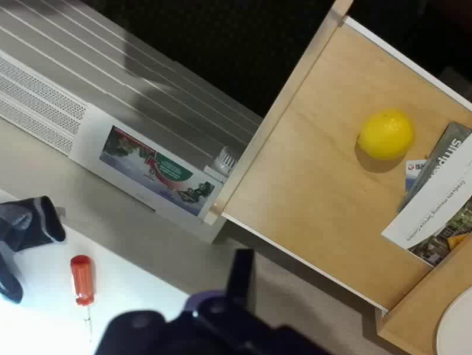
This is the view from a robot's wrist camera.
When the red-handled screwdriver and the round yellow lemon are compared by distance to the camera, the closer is the round yellow lemon.
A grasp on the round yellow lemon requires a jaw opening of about seven centimetres.
